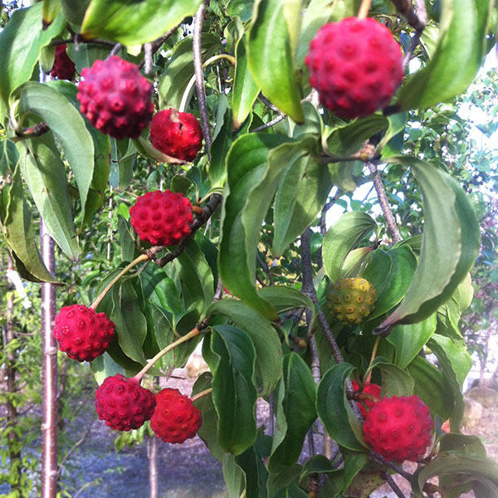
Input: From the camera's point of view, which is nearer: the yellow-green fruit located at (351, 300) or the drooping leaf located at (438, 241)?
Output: drooping leaf
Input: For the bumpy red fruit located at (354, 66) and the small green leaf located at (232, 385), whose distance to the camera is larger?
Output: small green leaf
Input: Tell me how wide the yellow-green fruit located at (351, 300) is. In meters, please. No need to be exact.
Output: 0.02
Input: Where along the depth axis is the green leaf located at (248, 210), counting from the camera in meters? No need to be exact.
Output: 0.25
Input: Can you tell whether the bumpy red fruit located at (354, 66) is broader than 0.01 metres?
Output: yep
